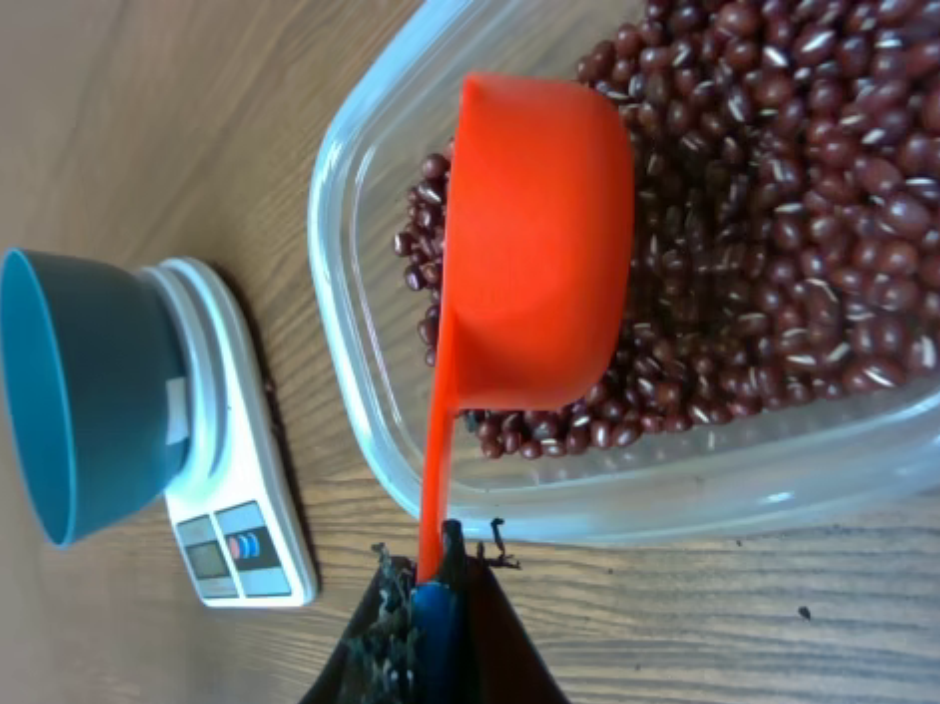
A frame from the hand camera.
### Along the gripper's pointing direction, would the orange scoop lie beyond a 6.9 centimeters advance?
no

### what in-plane offset gets the end effector aligned with the orange scoop in the wrist cam view
right by 1.4 centimeters / up by 5.6 centimeters

### The scale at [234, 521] sideways from the fingers: how far?
left by 12.9 centimeters

### Where does the blue bowl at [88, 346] sit laterally compared with the fingertips?
left by 17.5 centimeters

### How deep is the blue bowl relative to the fingertips, in the gripper's pointing direction?
roughly 20.8 centimeters

### By how much should the gripper move forward to bring its tips level with the scale?
roughly 23.0 centimeters

